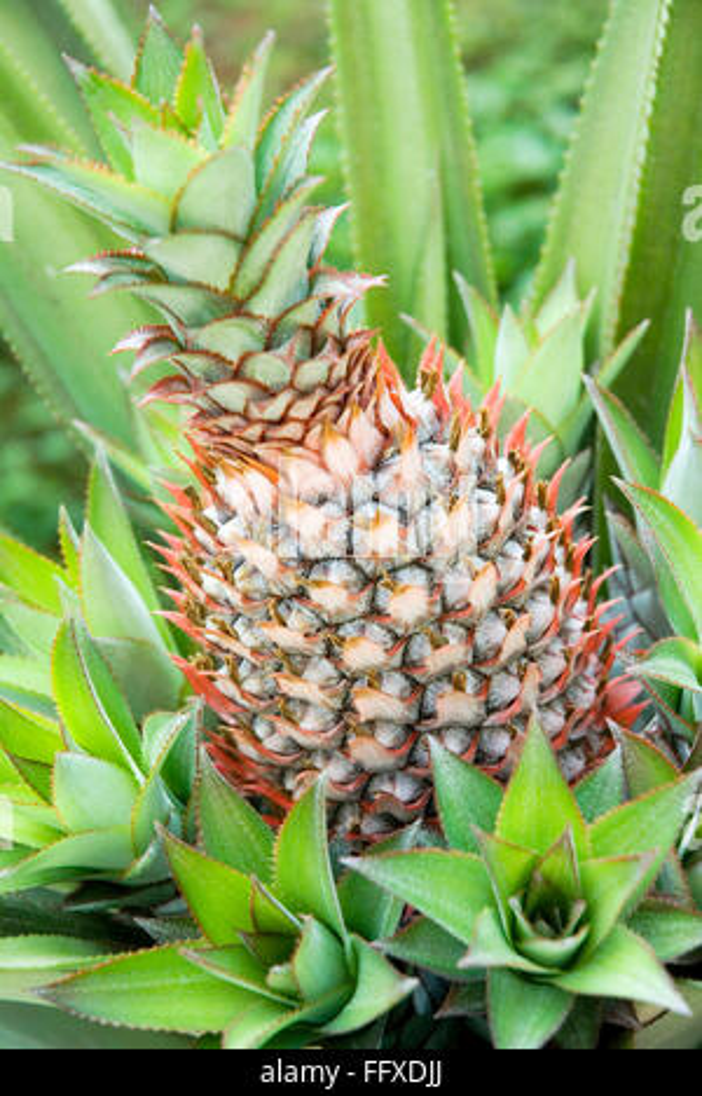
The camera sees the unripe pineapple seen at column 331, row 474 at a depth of 50 centimetres.
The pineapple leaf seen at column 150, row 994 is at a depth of 47 centimetres.
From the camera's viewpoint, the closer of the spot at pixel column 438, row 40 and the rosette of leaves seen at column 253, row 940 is the rosette of leaves seen at column 253, row 940.
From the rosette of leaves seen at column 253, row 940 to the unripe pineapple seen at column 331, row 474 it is 14 centimetres.
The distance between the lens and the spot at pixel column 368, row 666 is 50 centimetres.
